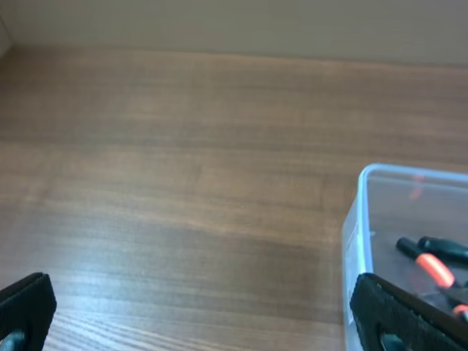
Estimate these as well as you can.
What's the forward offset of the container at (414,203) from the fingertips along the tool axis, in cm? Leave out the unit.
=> 22.3
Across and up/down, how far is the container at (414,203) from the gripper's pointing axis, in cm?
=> 22.6 right, 10.3 down
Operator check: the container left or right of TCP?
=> right
